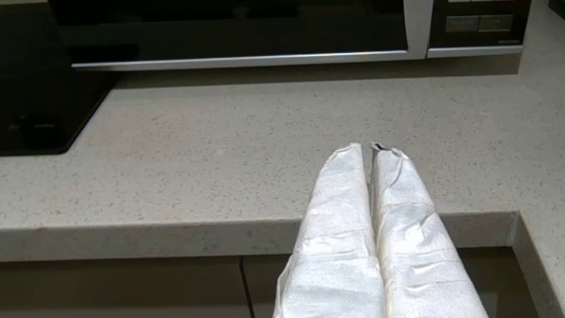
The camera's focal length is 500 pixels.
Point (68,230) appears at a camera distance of 387 mm.
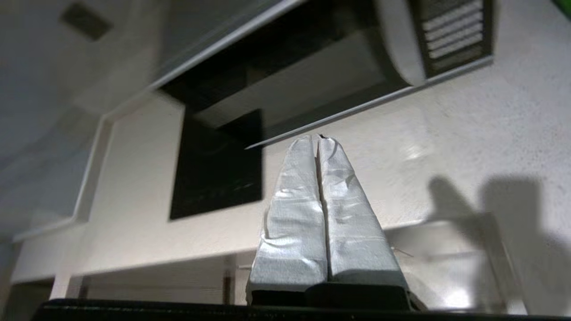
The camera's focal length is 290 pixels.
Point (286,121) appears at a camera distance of 536 mm.
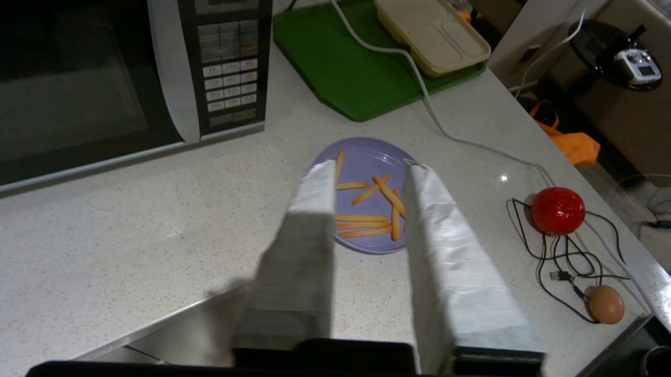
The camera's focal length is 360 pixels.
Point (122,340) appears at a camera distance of 388 mm.
